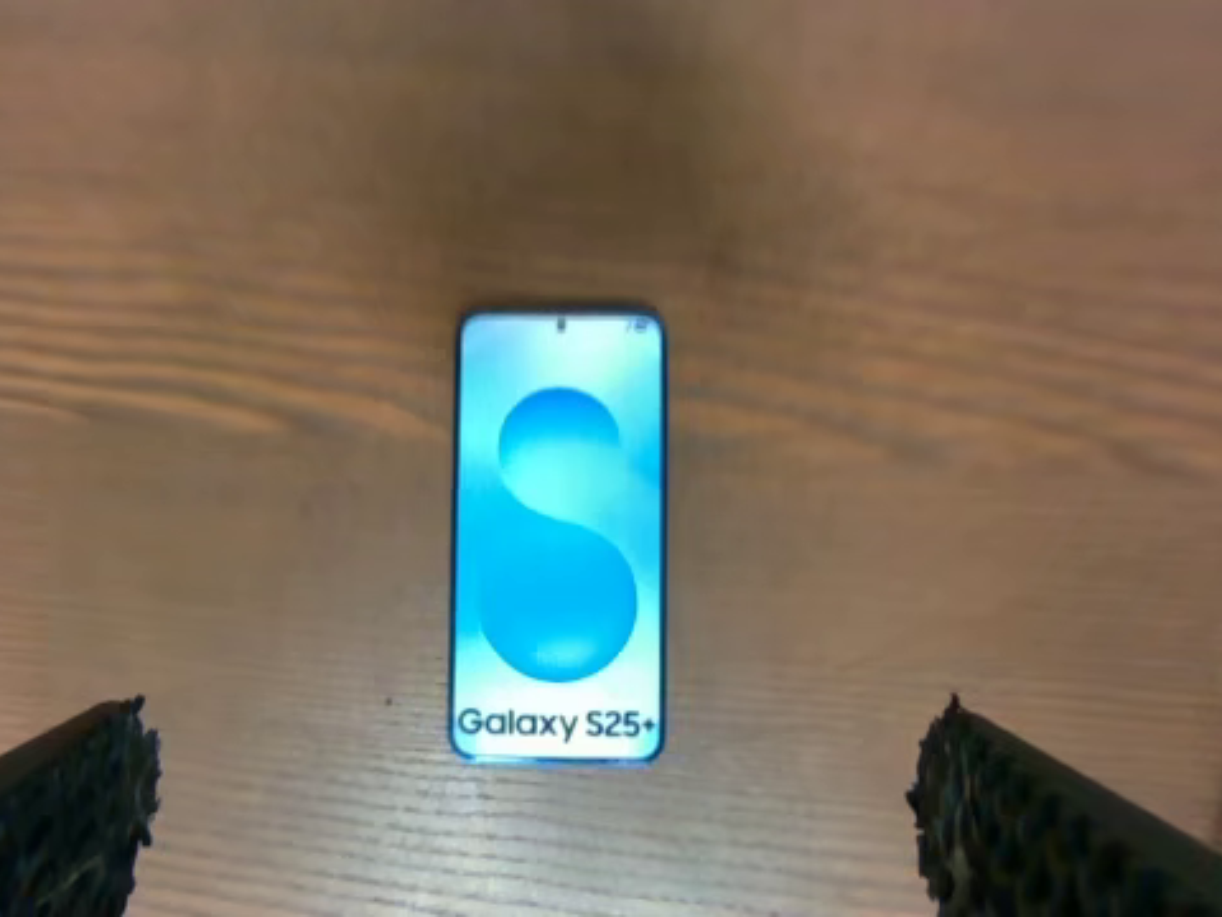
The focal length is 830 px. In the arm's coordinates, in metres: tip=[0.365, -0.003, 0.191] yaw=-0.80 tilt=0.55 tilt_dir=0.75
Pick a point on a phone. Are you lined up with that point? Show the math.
Phone: at (556, 683)
Going straight down, the gripper lands at: (533, 607)
Error right in the image ~ 0.008 m
Error up in the image ~ -0.026 m
Image right, in the arm's axes = (cos(yaw), sin(yaw)) = (cos(-0.80), sin(-0.80)) = (0.697, -0.717)
Image up, in the arm's axes = (-sin(yaw), cos(yaw)) = (0.717, 0.697)
Move = error right * image right + error up * image up = 0.008 * (0.697, -0.717) + (-0.026) * (0.717, 0.697) = (-0.013, -0.024) m
Goal = tip + move = (0.365, -0.003) + (-0.013, -0.024) = (0.352, -0.027) m
Distance to move = sqrt((-0.013)**2 + (-0.024)**2) = 0.027 m
Lined up (within 0.02 m)? 0.027 >= 0.02, so no
